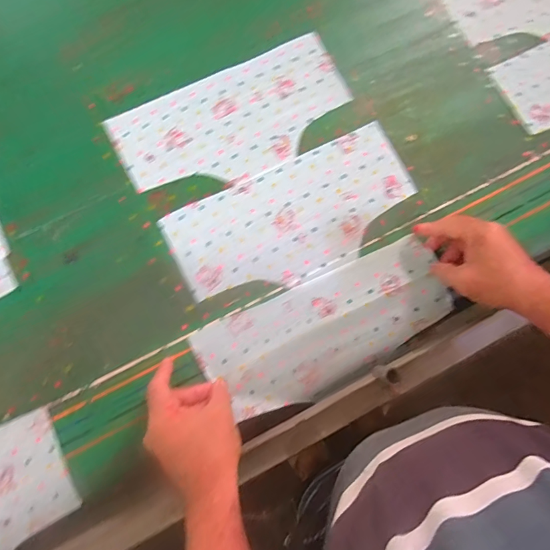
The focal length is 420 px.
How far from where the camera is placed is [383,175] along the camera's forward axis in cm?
57.8

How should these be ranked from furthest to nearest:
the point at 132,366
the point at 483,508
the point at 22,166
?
the point at 22,166 → the point at 132,366 → the point at 483,508

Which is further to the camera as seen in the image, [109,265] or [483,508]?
[109,265]

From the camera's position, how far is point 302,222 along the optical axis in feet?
1.837

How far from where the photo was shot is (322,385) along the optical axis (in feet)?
1.718

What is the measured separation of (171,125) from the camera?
1.935 ft

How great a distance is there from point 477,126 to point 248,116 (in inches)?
12.80

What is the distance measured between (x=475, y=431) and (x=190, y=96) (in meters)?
0.543

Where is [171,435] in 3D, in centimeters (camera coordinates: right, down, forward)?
(-10.3, 15.9, 41.7)

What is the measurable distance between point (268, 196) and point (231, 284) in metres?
0.129

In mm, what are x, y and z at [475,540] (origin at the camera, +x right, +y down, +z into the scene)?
(126, 166, 260)

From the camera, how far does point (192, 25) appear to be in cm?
61.5

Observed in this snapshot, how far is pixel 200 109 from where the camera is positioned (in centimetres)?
59.4

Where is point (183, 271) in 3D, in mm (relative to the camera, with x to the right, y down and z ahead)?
(-118, -5, 543)

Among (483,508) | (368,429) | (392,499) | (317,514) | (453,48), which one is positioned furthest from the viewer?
(368,429)

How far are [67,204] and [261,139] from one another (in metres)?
0.274

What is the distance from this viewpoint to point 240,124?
590mm

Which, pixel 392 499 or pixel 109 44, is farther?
pixel 109 44

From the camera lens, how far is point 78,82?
1.957 ft

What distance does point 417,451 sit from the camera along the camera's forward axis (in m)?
0.374

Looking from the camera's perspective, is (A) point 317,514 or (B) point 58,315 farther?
(B) point 58,315

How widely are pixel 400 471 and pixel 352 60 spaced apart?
1.795 feet

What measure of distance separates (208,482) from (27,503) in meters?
0.250
